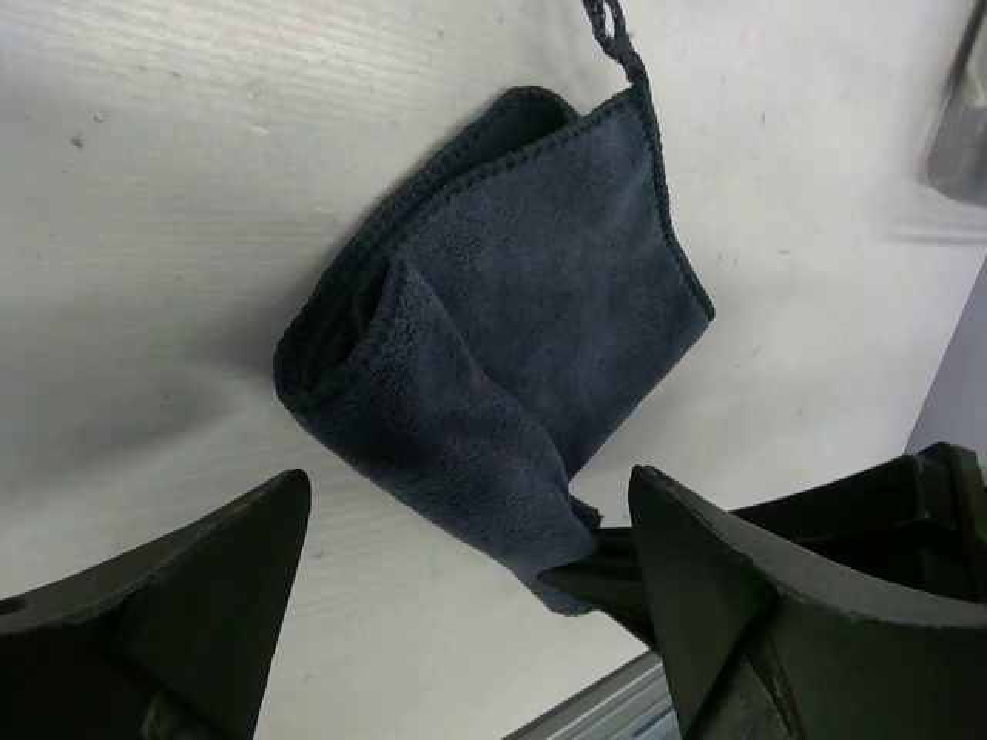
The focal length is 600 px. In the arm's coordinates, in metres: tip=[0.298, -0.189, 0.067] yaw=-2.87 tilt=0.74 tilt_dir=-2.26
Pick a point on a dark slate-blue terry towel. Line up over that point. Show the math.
Dark slate-blue terry towel: pixel (515, 296)
Going straight down, the gripper lands at: (413, 427)
Gap right in the picture: about 0.056 m
Gap up in the picture: about 0.021 m
Picture right, in the arm's axes = (cos(yaw), sin(yaw)) = (cos(-2.87), sin(-2.87)) = (-0.963, -0.268)
Picture up, in the arm's axes = (-sin(yaw), cos(yaw)) = (0.268, -0.963)
Move = gap right * picture right + gap up * picture up = 0.056 * (-0.963, -0.268) + 0.021 * (0.268, -0.963) = (-0.048, -0.035) m
Goal = tip + move = (0.298, -0.189) + (-0.048, -0.035) = (0.250, -0.224) m
Distance to move = sqrt((-0.048)^2 + (-0.035)^2) = 0.059 m
Lined up already (within 0.02 m)? 0.059 >= 0.02, so no
